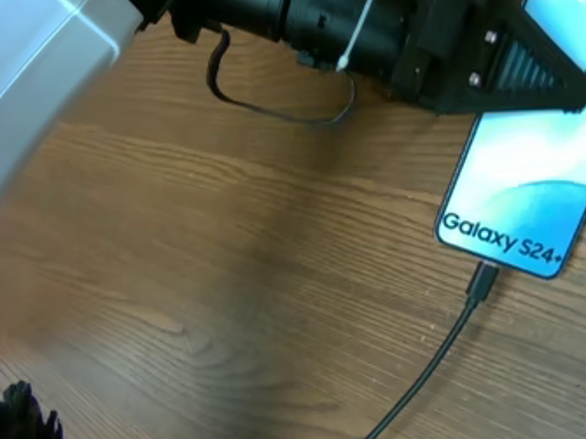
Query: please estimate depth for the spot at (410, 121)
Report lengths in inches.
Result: 15.1 inches
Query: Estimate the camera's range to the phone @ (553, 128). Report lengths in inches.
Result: 12.2 inches
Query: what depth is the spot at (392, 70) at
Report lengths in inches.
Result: 10.5 inches
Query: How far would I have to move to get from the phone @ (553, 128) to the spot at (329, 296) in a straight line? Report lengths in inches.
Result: 7.8 inches
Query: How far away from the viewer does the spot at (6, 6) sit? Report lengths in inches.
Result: 7.3 inches
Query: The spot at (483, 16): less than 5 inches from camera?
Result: no
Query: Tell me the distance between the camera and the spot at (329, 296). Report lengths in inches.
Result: 16.7 inches
